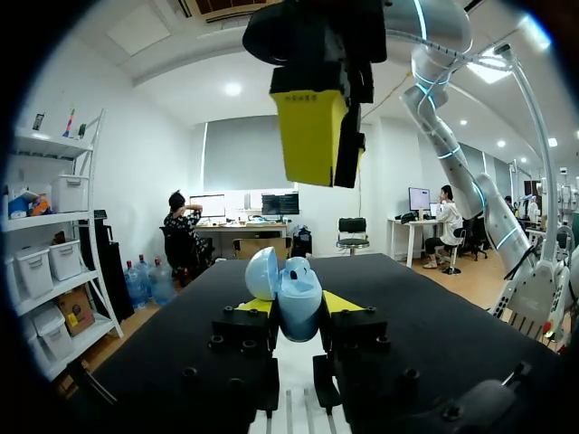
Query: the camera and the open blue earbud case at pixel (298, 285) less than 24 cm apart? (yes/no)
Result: yes
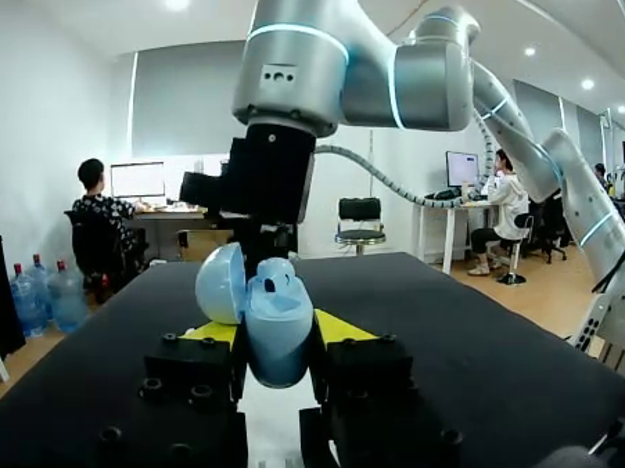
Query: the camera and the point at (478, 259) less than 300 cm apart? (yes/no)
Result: yes
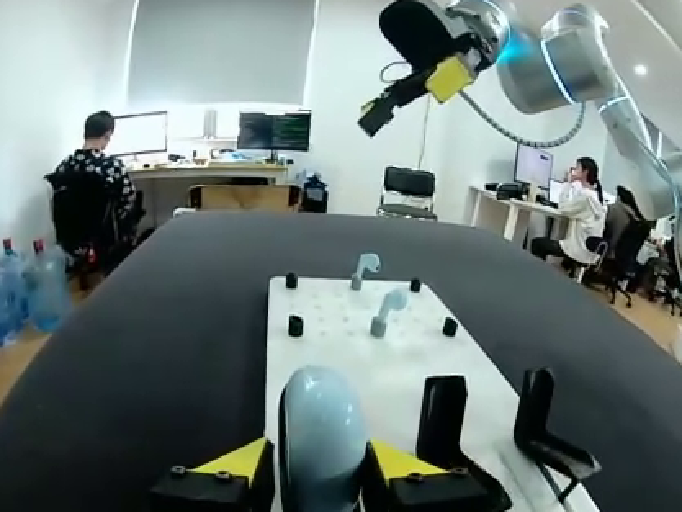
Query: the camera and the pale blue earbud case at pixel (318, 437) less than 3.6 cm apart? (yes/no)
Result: no
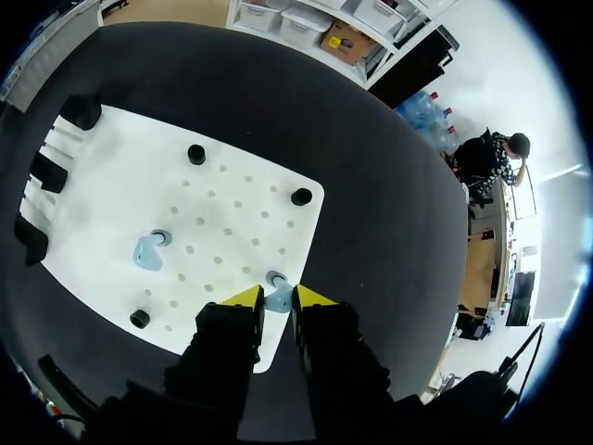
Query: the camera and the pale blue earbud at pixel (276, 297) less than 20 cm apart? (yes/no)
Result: yes
